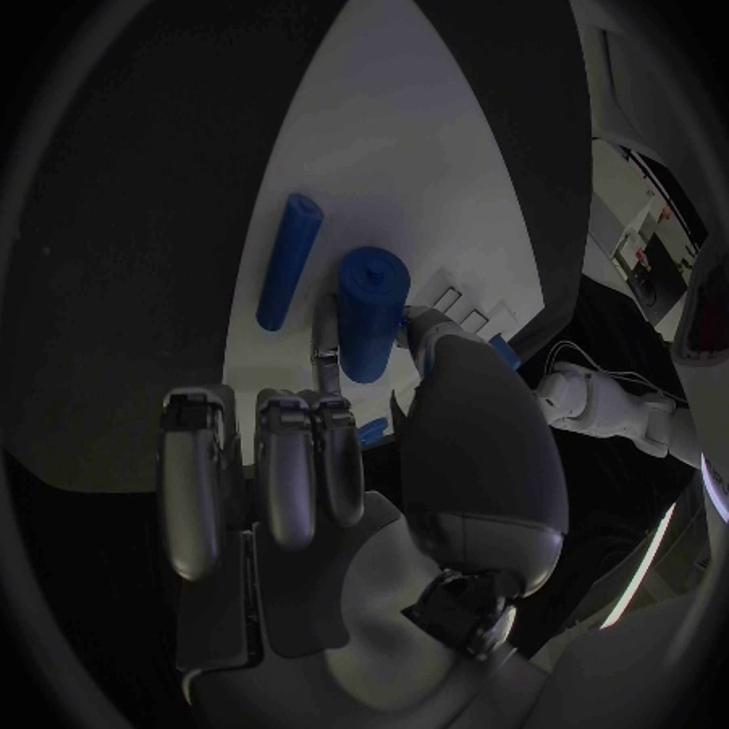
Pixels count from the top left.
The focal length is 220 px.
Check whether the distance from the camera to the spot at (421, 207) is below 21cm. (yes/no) yes
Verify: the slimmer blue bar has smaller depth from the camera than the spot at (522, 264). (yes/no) yes
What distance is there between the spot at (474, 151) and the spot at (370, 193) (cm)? 5.6cm
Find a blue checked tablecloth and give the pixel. This photo doesn't show any blue checked tablecloth.
